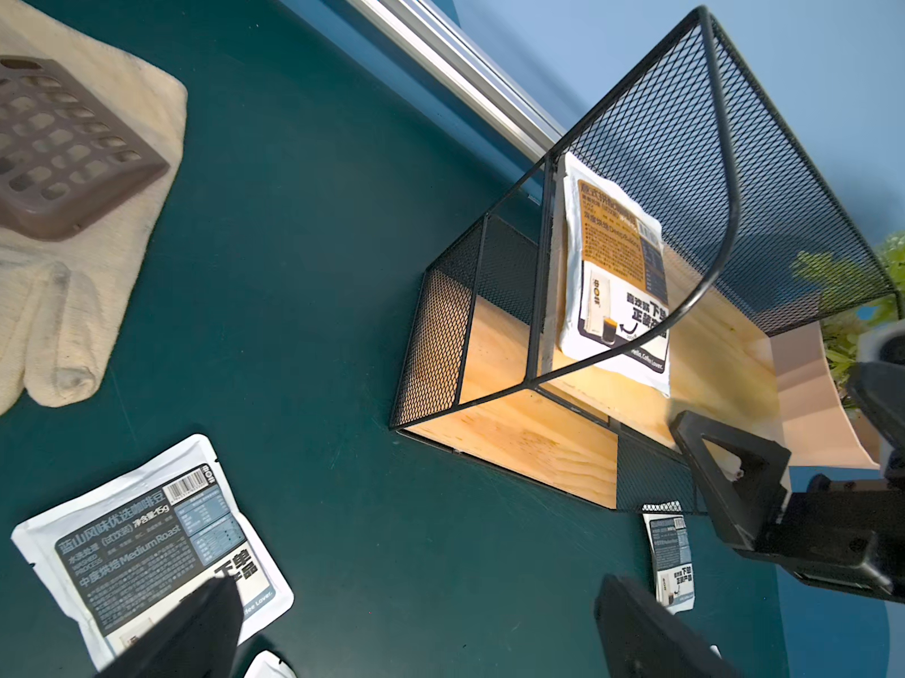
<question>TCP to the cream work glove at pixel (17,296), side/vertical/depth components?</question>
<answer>The fingertips need to go 224 mm left, 22 mm up and 141 mm forward.</answer>
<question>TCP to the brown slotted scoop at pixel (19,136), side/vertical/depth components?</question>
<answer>The fingertips need to go 226 mm left, 97 mm up and 183 mm forward.</answer>
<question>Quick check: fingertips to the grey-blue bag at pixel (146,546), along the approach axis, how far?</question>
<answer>86 mm along the approach axis.</answer>
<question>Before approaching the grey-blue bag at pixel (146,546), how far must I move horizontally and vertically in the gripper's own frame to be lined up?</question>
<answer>To center the grey-blue bag at pixel (146,546) on the tool axis, the gripper moves 156 mm left and 99 mm down.</answer>
